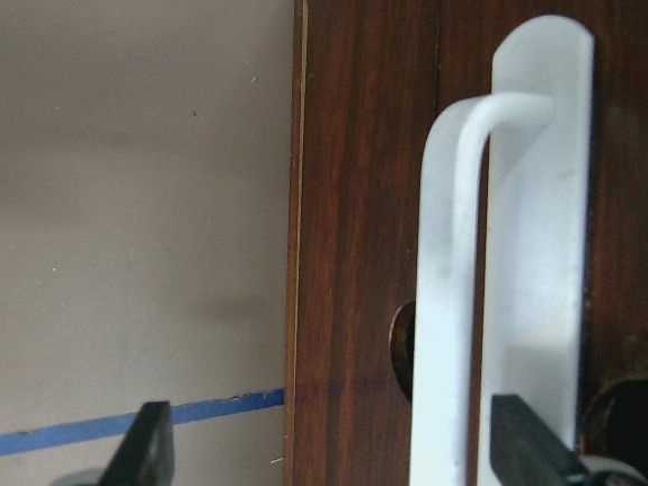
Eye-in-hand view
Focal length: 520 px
In the image from the wrist camera, what shift lines the gripper up on the handle at x=533, y=118 in millimeters?
Answer: 49 mm to the right and 86 mm up to line up with the handle at x=533, y=118.
